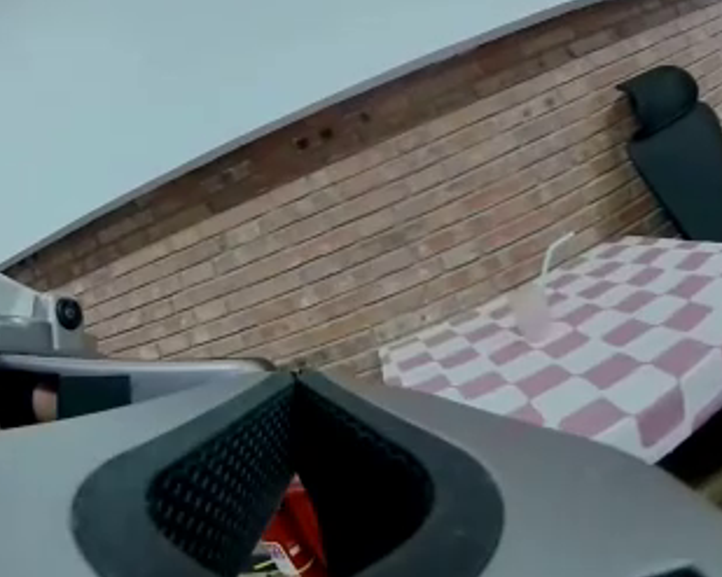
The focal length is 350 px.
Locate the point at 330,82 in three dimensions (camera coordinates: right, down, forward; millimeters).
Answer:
(-63, -501, 767)

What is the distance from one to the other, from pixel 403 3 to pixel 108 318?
4.369 ft

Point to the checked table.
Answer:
[676, 330]

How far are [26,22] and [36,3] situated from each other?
0.077 meters

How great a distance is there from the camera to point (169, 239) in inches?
38.45

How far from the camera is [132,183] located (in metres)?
0.803

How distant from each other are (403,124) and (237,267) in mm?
637

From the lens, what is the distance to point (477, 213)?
3.229 feet

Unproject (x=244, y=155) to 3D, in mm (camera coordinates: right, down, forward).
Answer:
(-336, -380, 931)

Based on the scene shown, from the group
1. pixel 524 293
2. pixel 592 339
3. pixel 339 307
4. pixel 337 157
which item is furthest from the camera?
pixel 339 307

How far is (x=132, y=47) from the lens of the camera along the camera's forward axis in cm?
70.8

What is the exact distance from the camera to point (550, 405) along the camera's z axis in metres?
0.548

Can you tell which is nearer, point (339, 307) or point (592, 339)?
point (592, 339)

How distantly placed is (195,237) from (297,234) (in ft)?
1.045

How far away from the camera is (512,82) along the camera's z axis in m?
0.910

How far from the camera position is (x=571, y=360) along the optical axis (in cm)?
61.8

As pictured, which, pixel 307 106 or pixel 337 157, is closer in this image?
pixel 307 106

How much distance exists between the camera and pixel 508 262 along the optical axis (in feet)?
3.326
